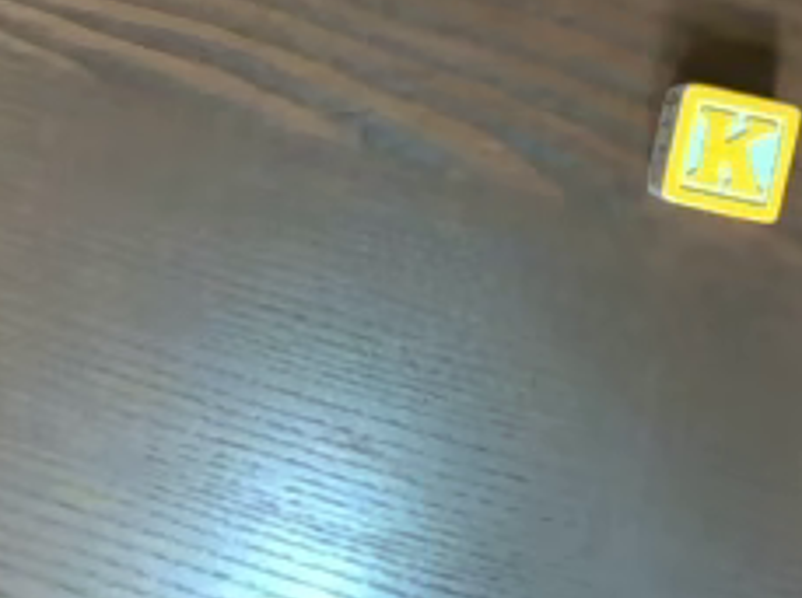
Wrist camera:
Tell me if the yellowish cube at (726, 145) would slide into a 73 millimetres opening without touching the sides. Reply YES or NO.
YES
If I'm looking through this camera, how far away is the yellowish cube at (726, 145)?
11.2 inches
